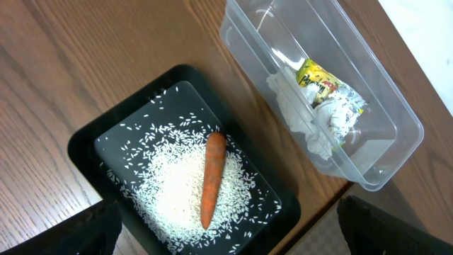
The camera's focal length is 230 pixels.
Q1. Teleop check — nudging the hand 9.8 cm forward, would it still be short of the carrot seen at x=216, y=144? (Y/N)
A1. Y

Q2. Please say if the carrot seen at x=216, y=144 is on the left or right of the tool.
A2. It's left for the carrot seen at x=216, y=144.

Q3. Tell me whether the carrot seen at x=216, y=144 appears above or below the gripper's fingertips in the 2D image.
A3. The carrot seen at x=216, y=144 appears above the gripper's fingertips in the 2D image.

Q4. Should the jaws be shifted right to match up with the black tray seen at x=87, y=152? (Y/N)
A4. N

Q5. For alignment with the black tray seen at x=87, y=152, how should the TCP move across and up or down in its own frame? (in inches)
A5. It's 7.2 in to the left and 3.4 in down.

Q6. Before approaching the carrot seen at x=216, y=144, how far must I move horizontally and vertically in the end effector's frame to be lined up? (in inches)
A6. Aligning the claw with the carrot seen at x=216, y=144 in gripper coordinates takes 0.6 in to the left and 3.4 in down.

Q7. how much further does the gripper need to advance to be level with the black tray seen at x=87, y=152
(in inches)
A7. Around 7.1 in to go.

